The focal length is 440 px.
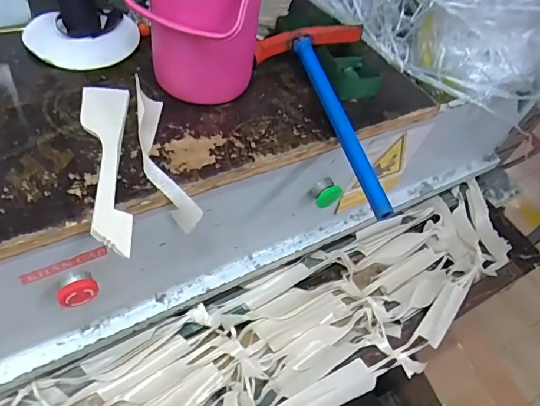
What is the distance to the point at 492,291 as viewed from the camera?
75.3 cm

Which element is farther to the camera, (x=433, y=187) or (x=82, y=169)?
(x=433, y=187)

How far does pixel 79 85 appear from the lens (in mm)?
512

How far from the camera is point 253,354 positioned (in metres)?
0.61

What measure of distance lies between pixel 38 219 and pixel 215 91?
230mm

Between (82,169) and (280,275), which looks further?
(280,275)

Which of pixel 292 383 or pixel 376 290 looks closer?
pixel 292 383

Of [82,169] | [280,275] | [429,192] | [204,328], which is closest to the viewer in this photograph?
[82,169]

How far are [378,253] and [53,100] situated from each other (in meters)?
0.55

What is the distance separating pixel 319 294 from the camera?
0.70 meters

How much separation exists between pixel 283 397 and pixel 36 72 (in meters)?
0.50

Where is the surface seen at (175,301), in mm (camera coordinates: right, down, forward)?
(-127, 133, 595)

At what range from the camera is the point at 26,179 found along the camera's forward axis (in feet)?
1.34

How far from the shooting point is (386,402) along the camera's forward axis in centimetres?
155.9

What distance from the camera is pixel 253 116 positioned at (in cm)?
52.4

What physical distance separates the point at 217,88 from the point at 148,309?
0.30 m

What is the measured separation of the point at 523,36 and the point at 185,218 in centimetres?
62.0

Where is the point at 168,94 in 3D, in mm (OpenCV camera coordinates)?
(-119, -128, 521)

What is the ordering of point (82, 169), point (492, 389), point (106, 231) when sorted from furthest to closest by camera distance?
point (492, 389) → point (82, 169) → point (106, 231)

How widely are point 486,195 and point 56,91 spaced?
0.87 m

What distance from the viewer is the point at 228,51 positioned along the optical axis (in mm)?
478

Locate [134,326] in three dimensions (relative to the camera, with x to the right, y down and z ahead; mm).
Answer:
(-174, 157, 565)

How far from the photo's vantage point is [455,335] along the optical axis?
1512 millimetres
